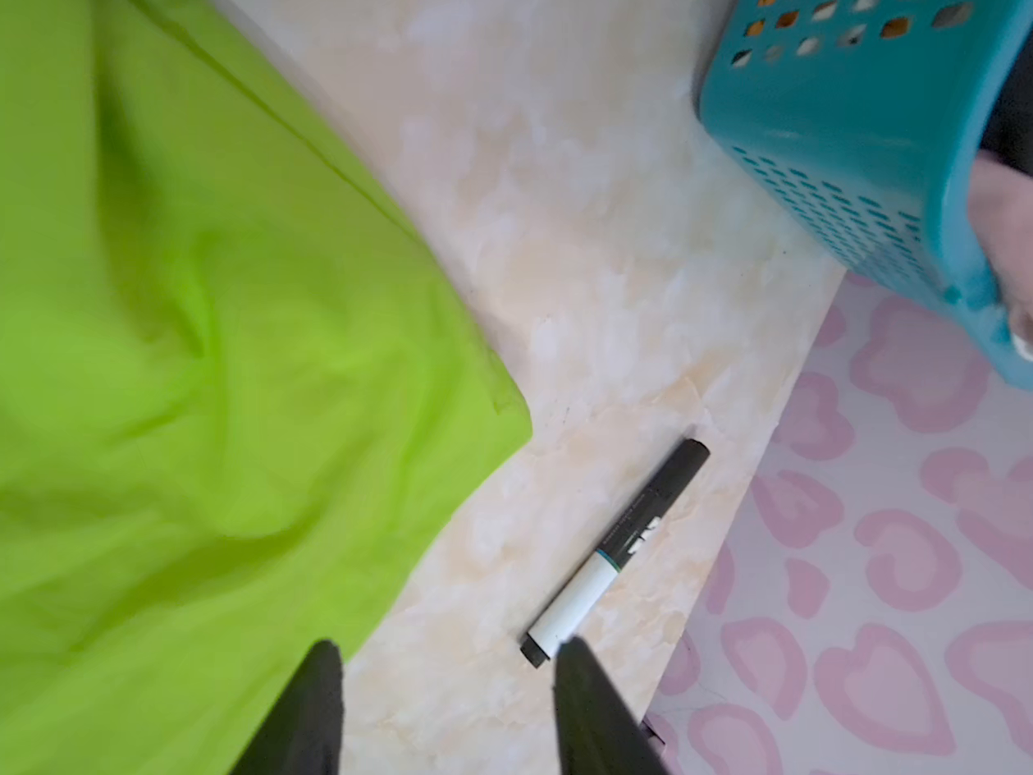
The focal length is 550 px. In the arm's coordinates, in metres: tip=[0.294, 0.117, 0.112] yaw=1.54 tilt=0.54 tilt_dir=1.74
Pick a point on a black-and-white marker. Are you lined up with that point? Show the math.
Black-and-white marker: pixel (619, 546)
Spot straight below the gripper: (287, 440)
Offset right in the image ≈ 0.171 m
Offset up in the image ≈ -0.113 m
Image right, in the arm's axes = (cos(yaw), sin(yaw)) = (cos(1.54), sin(1.54)) = (0.031, 1.000)
Image up, in the arm's axes = (-sin(yaw), cos(yaw)) = (-1.000, 0.031)
Move = offset right × image right + offset up × image up = 0.171 × (0.031, 1.000) + (-0.113) × (-1.000, 0.031) = (0.118, 0.167) m
Target = tip + move = (0.294, 0.117) + (0.118, 0.167) = (0.412, 0.284) m
Distance to move = √(0.118² + 0.167²) = 0.204 m
Lined up (within 0.02 m)? 0.204 ≥ 0.02, so no
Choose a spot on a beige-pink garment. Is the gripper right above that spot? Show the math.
Beige-pink garment: pixel (1018, 263)
Spot straight below the gripper: (287, 440)
Offset right in the image ≈ 0.202 m
Offset up in the image ≈ 0.046 m
Image right, in the arm's axes = (cos(yaw), sin(yaw)) = (cos(1.54), sin(1.54)) = (0.031, 1.000)
Image up, in the arm's axes = (-sin(yaw), cos(yaw)) = (-1.000, 0.031)
Move = offset right × image right + offset up × image up = 0.202 × (0.031, 1.000) + 0.046 × (-1.000, 0.031) = (-0.040, 0.203) m
Target = tip + move = (0.294, 0.117) + (-0.040, 0.203) = (0.254, 0.320) m
Distance to move = √((-0.040)² + 0.203²) = 0.207 m
Lined up (within 0.02 m)? 0.207 ≥ 0.02, so no
